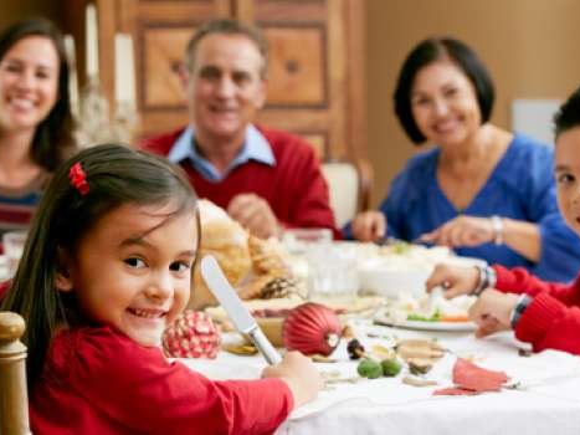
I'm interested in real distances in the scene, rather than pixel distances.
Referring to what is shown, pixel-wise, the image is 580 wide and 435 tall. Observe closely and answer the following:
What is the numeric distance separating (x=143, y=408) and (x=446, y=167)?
2.02 m

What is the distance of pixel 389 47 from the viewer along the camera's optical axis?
4868mm

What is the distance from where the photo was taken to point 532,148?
2832 mm

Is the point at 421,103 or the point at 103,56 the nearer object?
the point at 421,103

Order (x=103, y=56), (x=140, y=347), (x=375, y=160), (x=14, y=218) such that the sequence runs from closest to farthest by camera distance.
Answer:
(x=140, y=347) < (x=14, y=218) < (x=103, y=56) < (x=375, y=160)

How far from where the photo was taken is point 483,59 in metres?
4.69

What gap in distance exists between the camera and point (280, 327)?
1.51 m

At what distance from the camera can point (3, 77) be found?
270cm

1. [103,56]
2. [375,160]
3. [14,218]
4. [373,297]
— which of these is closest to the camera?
[373,297]

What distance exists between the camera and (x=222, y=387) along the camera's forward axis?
110 cm

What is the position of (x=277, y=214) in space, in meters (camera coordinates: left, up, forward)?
(0.03, 0.01, 3.04)

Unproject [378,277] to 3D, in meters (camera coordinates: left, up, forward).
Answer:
(-0.16, -0.11, 1.99)

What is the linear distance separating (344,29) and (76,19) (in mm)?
1115

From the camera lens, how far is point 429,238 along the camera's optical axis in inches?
95.7

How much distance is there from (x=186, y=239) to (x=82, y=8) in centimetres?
349

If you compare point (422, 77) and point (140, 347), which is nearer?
point (140, 347)

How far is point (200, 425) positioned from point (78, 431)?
118 mm

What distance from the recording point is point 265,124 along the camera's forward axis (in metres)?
4.32

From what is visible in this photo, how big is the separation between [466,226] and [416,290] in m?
0.52

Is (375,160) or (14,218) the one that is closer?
(14,218)

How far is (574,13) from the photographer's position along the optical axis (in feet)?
14.8

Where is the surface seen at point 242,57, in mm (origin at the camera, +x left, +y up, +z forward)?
(127, 430, 2960)

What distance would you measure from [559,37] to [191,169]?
7.04 feet
